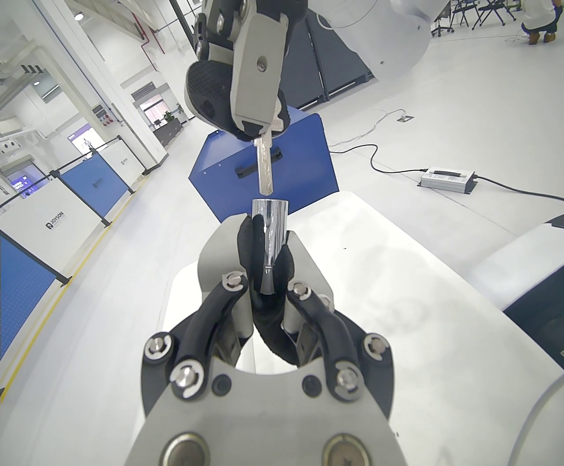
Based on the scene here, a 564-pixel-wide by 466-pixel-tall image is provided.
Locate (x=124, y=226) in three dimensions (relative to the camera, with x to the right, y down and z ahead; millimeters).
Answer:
(-2357, -168, 3345)

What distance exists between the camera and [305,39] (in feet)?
10.262

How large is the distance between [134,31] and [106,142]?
118.51 inches

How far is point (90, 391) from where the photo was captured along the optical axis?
1214 millimetres

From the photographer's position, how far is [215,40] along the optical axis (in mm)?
111

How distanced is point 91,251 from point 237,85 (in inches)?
162.32

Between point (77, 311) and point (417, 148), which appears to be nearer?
point (417, 148)

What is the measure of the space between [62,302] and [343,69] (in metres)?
5.307

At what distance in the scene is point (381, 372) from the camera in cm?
6.6

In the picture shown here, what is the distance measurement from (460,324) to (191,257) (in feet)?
6.014

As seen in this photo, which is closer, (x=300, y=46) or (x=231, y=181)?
(x=231, y=181)

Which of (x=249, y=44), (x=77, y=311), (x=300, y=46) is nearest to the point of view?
(x=249, y=44)

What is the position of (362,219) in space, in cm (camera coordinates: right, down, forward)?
(22.5, -4.0, 50.5)

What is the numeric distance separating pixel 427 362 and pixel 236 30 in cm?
38.8

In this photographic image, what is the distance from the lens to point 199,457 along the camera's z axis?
0.047 metres

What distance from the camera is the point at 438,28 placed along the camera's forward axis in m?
3.945

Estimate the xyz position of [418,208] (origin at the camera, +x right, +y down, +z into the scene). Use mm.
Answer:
(891, -167, 1228)

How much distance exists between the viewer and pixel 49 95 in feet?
13.985

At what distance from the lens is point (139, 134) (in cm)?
526.6

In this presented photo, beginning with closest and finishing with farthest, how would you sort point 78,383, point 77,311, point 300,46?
point 78,383 → point 77,311 → point 300,46

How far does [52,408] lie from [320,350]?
7.118ft

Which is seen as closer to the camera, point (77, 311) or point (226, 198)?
point (226, 198)

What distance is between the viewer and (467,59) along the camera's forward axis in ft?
8.445
